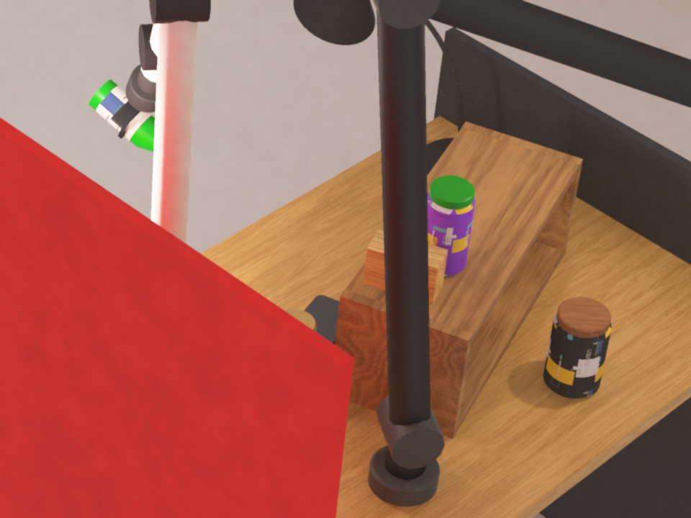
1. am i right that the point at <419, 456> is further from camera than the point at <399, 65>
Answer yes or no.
Yes
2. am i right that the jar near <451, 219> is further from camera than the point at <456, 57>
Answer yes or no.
No
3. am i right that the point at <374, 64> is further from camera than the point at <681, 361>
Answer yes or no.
Yes
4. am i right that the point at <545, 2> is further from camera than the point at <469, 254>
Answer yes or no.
Yes
